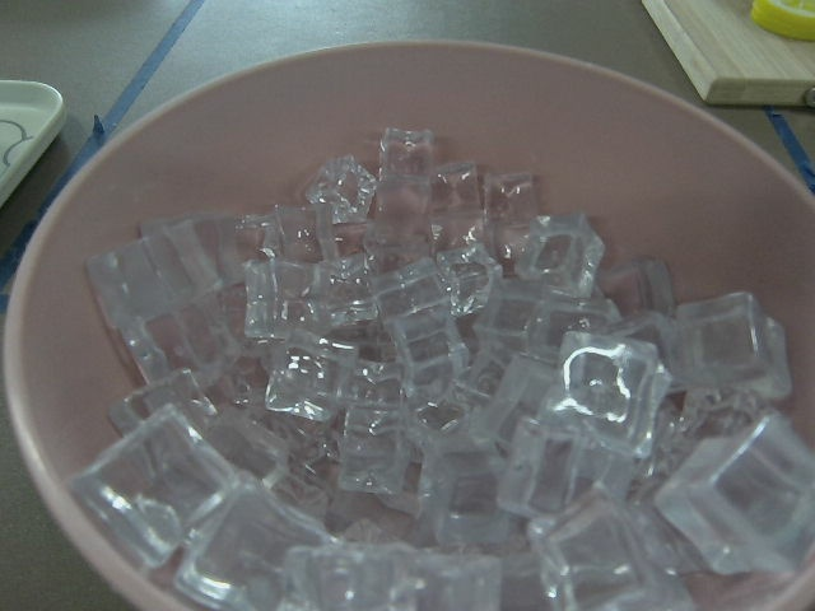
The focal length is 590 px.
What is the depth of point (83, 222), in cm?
15.8
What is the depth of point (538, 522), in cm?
12.8
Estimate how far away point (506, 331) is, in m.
0.197
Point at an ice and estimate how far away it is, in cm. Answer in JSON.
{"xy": [740, 497], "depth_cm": 11.7}
